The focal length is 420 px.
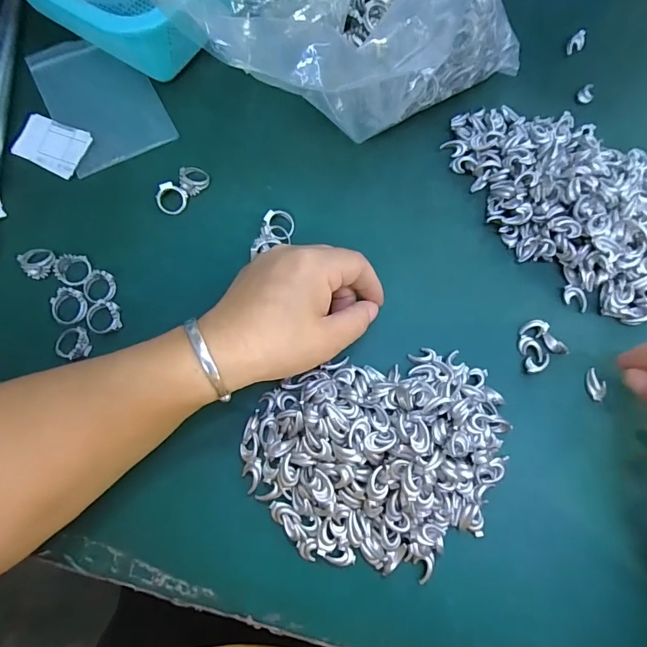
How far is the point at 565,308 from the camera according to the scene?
0.296 meters

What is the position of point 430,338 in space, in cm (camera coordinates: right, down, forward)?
(7.4, 1.0, 28.9)

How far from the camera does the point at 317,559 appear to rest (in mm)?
247

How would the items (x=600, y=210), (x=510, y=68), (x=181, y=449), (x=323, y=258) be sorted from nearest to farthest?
(x=323, y=258) < (x=181, y=449) < (x=600, y=210) < (x=510, y=68)

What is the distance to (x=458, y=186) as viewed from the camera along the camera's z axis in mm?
319

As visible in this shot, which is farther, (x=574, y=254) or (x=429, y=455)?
(x=574, y=254)

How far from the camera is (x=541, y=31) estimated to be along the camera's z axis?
0.363 metres

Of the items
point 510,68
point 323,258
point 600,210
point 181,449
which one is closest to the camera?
point 323,258

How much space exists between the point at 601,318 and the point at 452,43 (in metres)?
0.216

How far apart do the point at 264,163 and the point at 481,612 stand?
0.331 meters

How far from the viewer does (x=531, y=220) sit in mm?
300

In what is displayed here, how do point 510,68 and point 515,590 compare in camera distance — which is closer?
point 515,590

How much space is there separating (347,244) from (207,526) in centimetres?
20.9

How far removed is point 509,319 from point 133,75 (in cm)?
34.3

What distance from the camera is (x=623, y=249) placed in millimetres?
286

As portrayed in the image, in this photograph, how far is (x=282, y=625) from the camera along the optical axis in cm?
24.0

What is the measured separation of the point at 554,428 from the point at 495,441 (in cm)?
4.5

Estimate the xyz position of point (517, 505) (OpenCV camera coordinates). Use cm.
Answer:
(12.2, 11.4, 26.1)

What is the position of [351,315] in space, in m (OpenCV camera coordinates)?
(0.017, -0.005, 0.254)

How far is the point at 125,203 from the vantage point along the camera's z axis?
0.303 meters

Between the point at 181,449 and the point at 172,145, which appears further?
the point at 172,145

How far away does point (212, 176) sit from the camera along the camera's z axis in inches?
12.33
